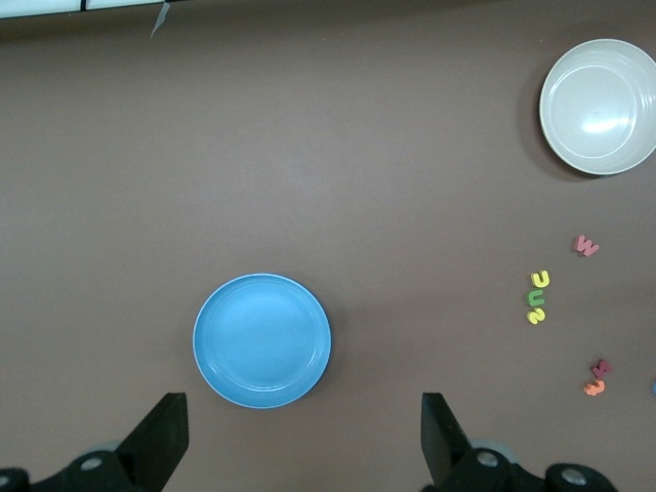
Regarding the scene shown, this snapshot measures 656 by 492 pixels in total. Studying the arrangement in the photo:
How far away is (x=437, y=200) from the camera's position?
599 millimetres

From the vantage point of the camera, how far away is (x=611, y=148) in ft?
1.977

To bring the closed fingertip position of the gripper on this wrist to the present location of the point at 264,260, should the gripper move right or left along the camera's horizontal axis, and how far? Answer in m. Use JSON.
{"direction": "left", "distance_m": 0.088}

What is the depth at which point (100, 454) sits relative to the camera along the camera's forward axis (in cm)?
10.6

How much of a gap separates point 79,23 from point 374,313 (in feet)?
1.966

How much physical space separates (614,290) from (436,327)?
290mm

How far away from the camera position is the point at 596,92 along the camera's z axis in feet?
1.959

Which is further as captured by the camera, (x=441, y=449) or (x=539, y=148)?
(x=539, y=148)

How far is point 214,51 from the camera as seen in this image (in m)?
0.573

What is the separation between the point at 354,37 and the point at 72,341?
2.014 ft

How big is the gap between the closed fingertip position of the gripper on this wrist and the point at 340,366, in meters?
0.456

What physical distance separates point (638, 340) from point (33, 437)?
0.942 m

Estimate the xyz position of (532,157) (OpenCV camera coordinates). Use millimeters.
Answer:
(307, -142, 602)

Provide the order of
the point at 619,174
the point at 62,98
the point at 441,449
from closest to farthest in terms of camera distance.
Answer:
the point at 441,449
the point at 62,98
the point at 619,174

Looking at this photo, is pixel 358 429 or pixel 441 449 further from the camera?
pixel 358 429

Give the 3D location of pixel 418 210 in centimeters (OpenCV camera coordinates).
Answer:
(13.2, -6.0, 59.8)

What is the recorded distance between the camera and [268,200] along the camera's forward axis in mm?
588

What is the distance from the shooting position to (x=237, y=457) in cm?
60.5

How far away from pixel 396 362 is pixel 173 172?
17.21 inches

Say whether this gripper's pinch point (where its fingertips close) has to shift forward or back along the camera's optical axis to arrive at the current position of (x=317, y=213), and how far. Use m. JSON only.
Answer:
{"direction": "forward", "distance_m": 0.428}

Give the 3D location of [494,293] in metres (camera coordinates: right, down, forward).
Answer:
(0.252, 0.067, 0.610)

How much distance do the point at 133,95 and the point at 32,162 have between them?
175 millimetres

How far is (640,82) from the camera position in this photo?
1.954 ft

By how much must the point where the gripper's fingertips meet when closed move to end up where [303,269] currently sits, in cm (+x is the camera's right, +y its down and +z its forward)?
(-3.0, -3.4, 43.1)

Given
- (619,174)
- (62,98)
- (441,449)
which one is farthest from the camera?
(619,174)

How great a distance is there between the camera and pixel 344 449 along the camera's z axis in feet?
2.006
